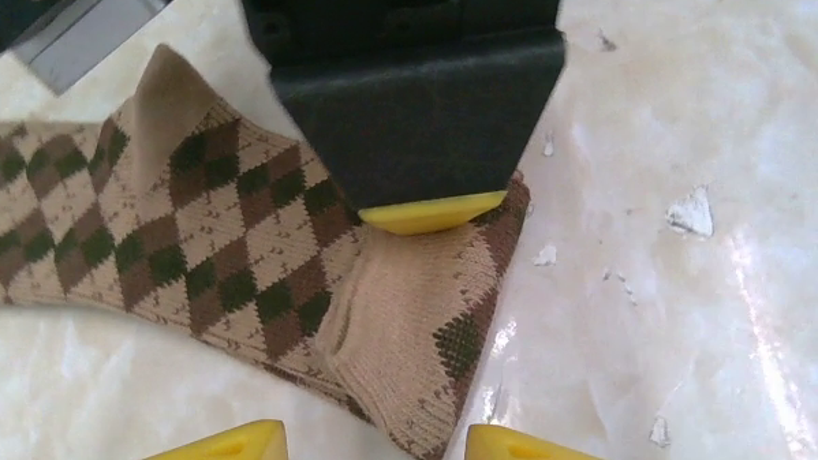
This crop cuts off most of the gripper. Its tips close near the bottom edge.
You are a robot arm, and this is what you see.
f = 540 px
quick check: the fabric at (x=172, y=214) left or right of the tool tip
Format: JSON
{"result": "left"}
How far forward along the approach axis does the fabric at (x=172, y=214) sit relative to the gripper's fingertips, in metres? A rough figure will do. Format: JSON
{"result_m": 0.10}
